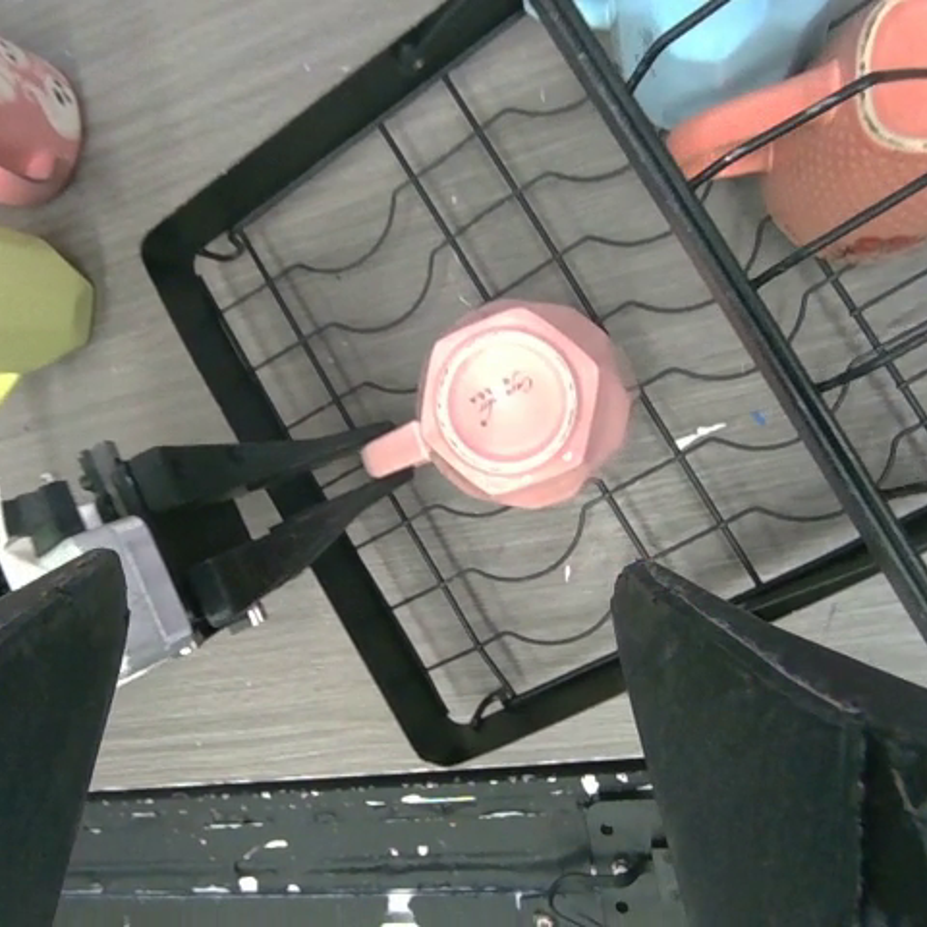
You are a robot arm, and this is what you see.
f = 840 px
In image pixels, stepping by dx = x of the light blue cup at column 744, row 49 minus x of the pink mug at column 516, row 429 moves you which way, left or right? right
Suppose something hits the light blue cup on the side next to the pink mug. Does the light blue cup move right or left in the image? right
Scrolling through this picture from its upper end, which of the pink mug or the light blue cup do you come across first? the light blue cup
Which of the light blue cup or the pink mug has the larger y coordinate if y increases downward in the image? the pink mug
